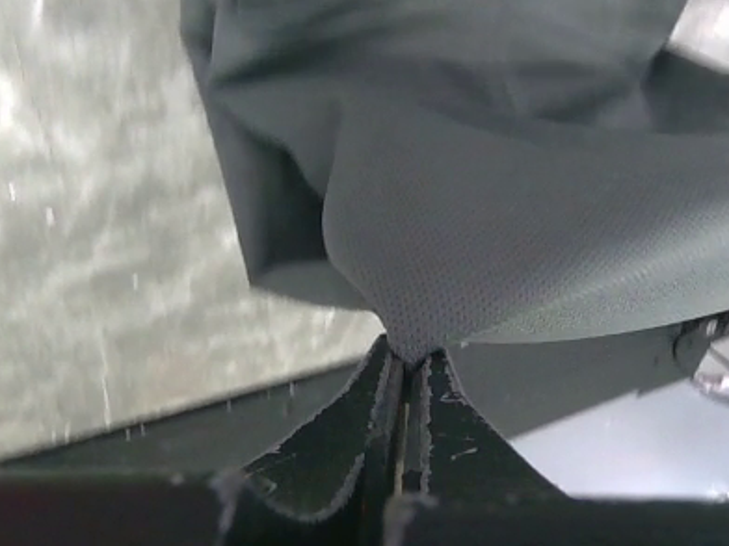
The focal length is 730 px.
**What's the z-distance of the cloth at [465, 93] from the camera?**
I'd estimate 26.9 cm.

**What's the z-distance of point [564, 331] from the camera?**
I'd estimate 16.8 cm.

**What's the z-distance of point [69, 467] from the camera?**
I'd estimate 34.9 cm.

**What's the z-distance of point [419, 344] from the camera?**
I'd estimate 13.7 cm.

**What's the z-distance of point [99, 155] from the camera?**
I'd estimate 26.6 cm.

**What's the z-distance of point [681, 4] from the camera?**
I'd estimate 31.8 cm.

